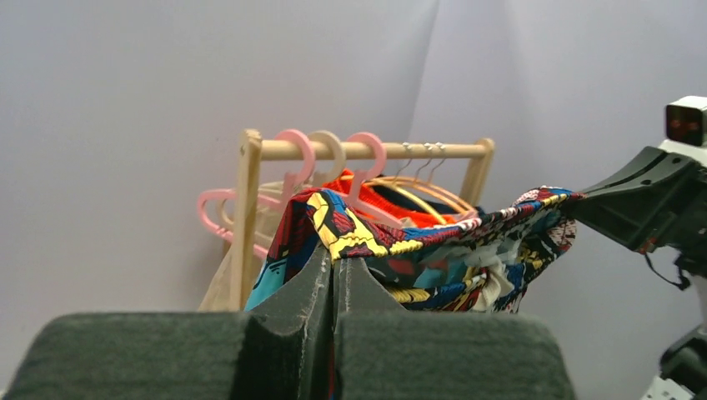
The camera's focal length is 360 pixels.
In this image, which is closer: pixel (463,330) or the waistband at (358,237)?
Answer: pixel (463,330)
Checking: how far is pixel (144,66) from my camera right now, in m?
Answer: about 0.635 m
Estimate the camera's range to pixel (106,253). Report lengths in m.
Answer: about 0.716 m
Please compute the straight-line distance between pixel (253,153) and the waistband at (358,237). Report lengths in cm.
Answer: about 37.3 cm
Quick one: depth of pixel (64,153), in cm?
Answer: about 61.4 cm
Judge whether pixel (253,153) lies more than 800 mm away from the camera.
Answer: no
